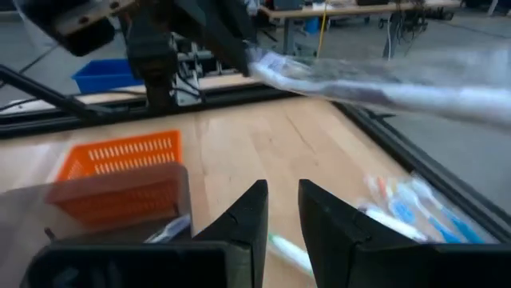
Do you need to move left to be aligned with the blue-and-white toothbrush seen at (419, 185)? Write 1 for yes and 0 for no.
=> 0
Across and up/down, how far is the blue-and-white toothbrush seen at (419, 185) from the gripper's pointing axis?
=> right 8.2 inches; down 4.6 inches
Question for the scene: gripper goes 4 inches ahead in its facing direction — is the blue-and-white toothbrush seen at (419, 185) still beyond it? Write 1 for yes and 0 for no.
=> 1
